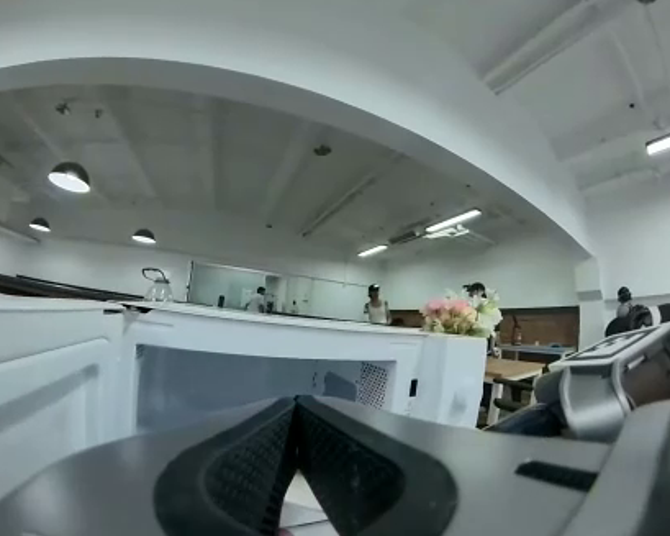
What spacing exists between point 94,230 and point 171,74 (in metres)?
4.758

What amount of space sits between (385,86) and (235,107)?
185.4 centimetres

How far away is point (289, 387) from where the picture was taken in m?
0.476

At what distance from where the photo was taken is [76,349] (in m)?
0.086

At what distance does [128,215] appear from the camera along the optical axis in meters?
3.910

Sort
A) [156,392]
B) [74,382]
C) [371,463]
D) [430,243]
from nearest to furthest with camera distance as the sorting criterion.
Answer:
[371,463]
[74,382]
[156,392]
[430,243]

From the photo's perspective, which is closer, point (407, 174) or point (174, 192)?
point (407, 174)

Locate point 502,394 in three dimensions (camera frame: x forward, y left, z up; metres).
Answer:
(1.334, -1.057, -0.760)

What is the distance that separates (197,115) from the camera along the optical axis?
95.14 inches

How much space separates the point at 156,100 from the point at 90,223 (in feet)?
11.140

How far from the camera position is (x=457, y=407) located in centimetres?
28.3

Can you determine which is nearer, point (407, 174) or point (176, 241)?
point (407, 174)

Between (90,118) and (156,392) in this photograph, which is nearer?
(156,392)

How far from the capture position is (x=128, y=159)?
9.396ft

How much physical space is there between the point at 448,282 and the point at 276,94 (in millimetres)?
4922

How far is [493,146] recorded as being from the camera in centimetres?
191.3

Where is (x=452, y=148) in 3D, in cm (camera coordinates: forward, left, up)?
(158.6, -83.2, 81.4)

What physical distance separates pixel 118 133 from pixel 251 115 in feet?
6.434

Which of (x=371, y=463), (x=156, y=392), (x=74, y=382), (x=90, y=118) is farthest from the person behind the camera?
(x=90, y=118)

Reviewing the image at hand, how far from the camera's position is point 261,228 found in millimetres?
5057

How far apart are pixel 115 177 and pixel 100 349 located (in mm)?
5063

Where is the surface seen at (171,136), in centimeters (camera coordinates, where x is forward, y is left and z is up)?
(265.8, 214.9, 182.2)

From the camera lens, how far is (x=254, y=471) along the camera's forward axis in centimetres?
6.7
